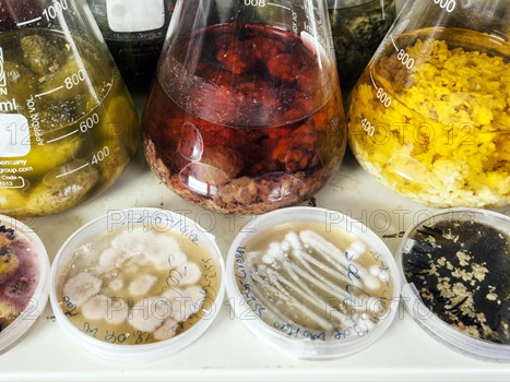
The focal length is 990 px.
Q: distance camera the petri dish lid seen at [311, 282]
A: 56.1 centimetres.
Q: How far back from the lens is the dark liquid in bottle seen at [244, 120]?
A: 54.5 centimetres.
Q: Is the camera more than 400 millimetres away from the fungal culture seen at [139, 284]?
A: Yes.
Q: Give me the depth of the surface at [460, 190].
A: 57.7 centimetres.
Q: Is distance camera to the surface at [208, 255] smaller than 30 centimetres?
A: No.
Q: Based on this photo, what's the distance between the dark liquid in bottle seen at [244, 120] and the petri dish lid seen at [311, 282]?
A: 10.0 centimetres.
